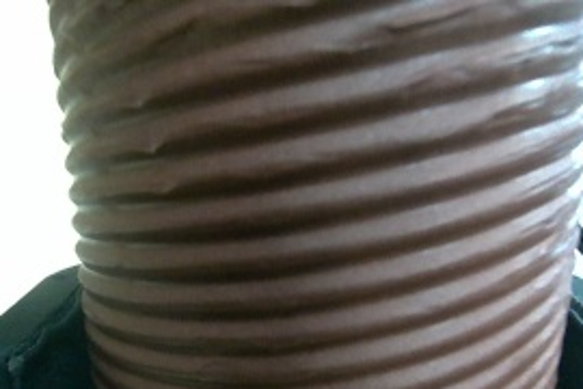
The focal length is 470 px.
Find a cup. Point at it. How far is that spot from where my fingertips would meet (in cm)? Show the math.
Where the fingertips would meet: at (303, 286), depth ≈ 11.2 cm
Cup: at (327, 260), depth ≈ 4.8 cm
Forward = object depth - fingertip depth = 4.8 - 11.2 = -6.4 cm
Right of the fingertips ≈ -0.3 cm
Down from the fingertips ≈ -0.6 cm
Distance = sqrt(forward^2 + right^2 + down^2) = sqrt((-6.4)^2 + (-0.3)^2 + (-0.6)^2) = 6.4 cm
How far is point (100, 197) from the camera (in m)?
0.056
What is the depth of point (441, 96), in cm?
4.6
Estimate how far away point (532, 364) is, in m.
0.060
